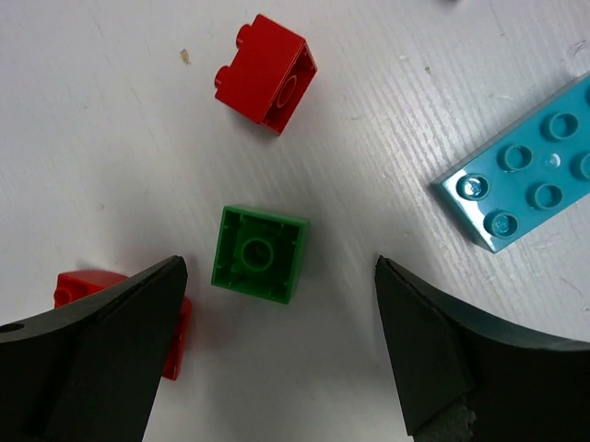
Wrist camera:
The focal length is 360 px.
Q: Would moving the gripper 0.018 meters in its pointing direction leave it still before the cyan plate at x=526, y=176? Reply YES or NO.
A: NO
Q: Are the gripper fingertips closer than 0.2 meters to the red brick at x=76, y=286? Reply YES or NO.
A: YES
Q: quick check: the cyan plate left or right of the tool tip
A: right
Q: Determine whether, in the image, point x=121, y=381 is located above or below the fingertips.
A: below
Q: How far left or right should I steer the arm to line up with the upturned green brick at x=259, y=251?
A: left: 0.008 meters
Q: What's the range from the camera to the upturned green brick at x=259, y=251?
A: roughly 0.144 meters
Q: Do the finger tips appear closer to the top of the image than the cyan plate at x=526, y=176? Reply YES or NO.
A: NO
